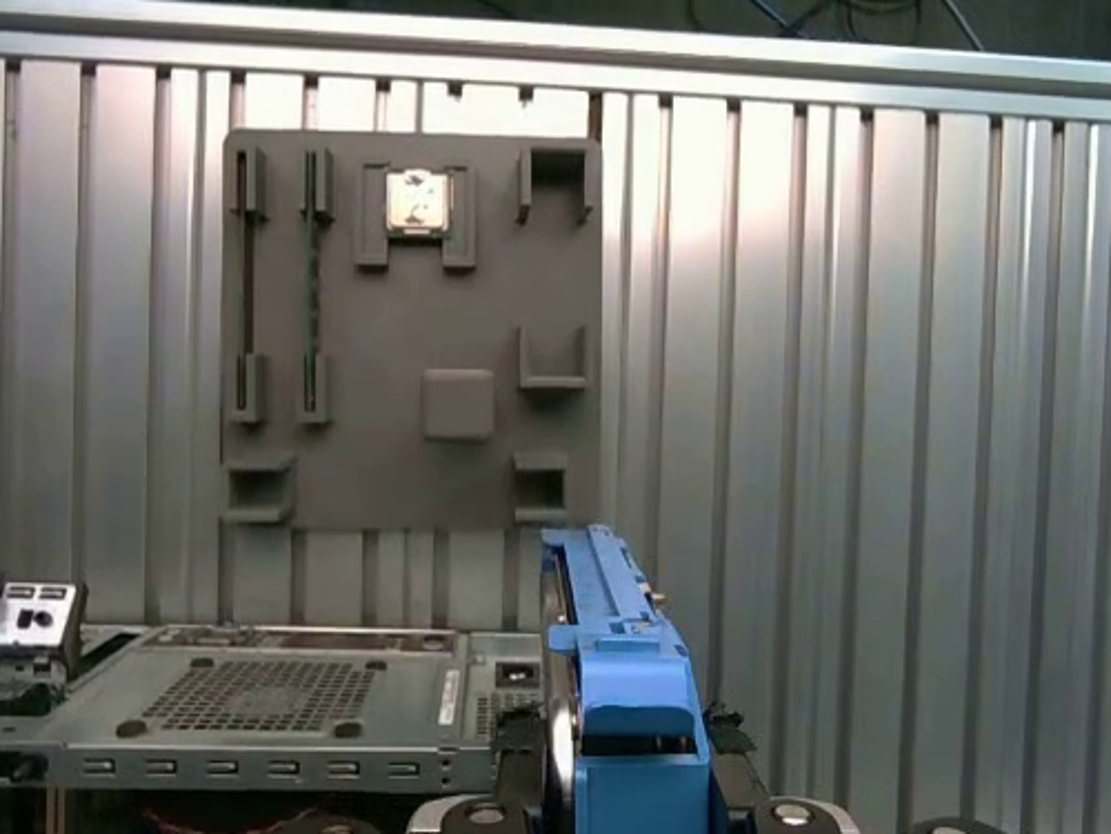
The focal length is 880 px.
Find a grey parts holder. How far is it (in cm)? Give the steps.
Location: (412, 294)
Opposite edges: (412, 136), (412, 528)
Span in pixels = 528 - 136 = 392 px
Physical span: about 21.6 cm
Depth = focal length * physical span / span in pixels = 880 * 21.6 / 392 = 48.5 cm
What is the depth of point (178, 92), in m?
0.48
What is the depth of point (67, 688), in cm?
36.6
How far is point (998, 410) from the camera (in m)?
0.52
